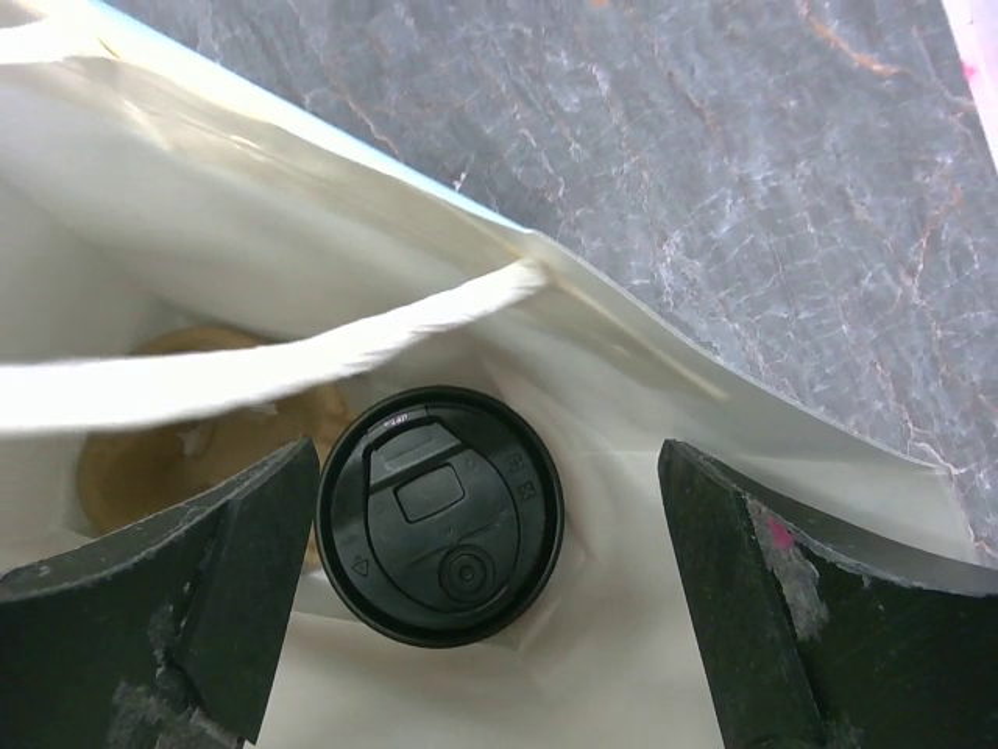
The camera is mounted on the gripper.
Am I to the right of the black lid seen at column 434, row 490, meaning I should slide left? Reply YES or NO.
Answer: YES
How far forward of the tool tip is the black lid seen at column 434, row 490, along the tool axis? Tell me briefly.
Answer: I'd say 0.02 m.
